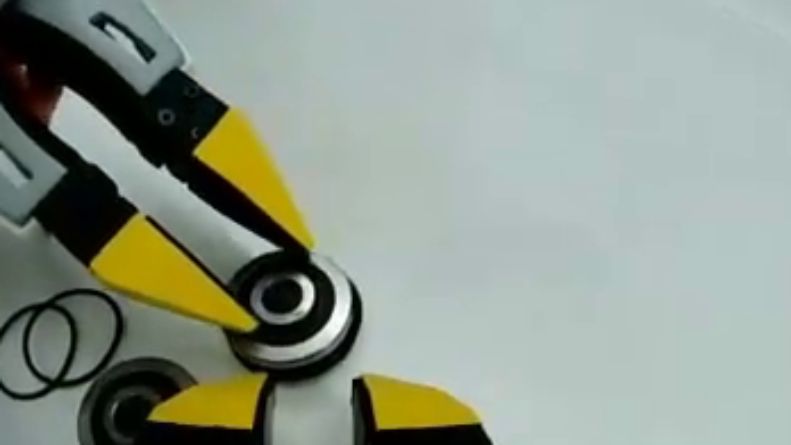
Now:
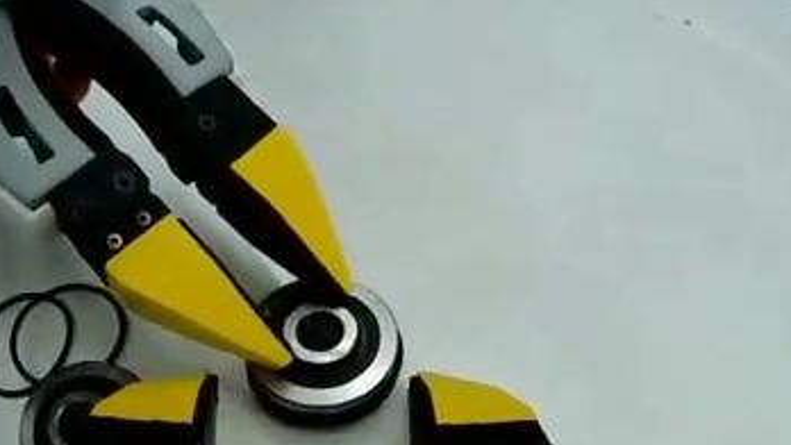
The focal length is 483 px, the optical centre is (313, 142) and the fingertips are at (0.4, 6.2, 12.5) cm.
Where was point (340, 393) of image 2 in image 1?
[303, 348]
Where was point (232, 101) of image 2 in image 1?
[187, 91]
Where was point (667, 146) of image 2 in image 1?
[610, 91]
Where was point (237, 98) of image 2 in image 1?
[191, 88]
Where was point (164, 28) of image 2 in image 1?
[117, 30]
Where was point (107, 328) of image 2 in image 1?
[106, 324]
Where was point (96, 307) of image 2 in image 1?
[94, 308]
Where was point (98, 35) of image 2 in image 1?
[59, 45]
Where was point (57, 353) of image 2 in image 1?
[65, 353]
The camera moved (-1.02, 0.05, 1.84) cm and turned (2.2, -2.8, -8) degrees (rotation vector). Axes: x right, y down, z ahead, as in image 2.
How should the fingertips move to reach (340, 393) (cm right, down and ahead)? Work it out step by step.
Same point in image 1: (303, 348)
Lens distortion: too large to triangulate
Estimated depth ≈ 10.8 cm
Right of the camera ≈ 0.7 cm
Down from the camera ≈ 6.2 cm
Offset = (right, down, depth) - fingertips = (0.7, 6.2, 10.8) - (0.4, 6.2, 12.5) = (0.3, 0.0, -1.7) cm
Would closing now pinch that exact spot? yes
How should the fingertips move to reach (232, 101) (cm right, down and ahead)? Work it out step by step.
Same point in image 1: (187, 91)
Lens distortion: too large to triangulate
Estimated depth ≈ 13.2 cm
Right of the camera = (x - centre x) · depth / focal length = (232 - 313) · 13.2 / 483 = -2.2 cm
Down from the camera = (y - centre y) · depth / focal length = (101 - 142) · 13.2 / 483 = -1.1 cm
Offset = (right, down, depth) - fingertips = (-2.2, -1.1, 13.2) - (0.4, 6.2, 12.5) = (-2.6, -7.3, 0.7) cm
Would closing now pinch that exact spot? no
